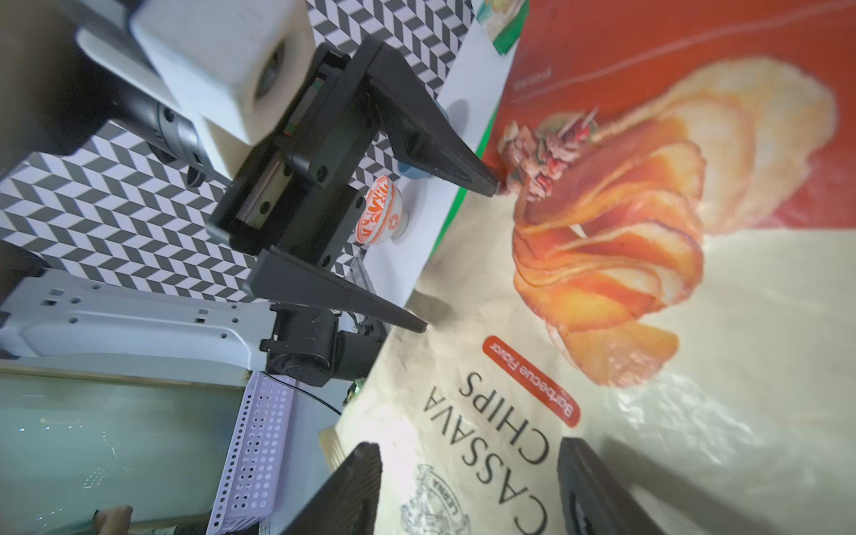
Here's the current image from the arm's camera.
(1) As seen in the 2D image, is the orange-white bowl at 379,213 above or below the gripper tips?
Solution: above
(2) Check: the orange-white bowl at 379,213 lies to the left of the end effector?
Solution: yes
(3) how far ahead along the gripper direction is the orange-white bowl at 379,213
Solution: 38.7 cm
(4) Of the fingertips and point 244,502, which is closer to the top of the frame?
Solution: the fingertips
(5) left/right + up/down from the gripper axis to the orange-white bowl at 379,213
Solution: 10.5 cm to the left and 3.6 cm down
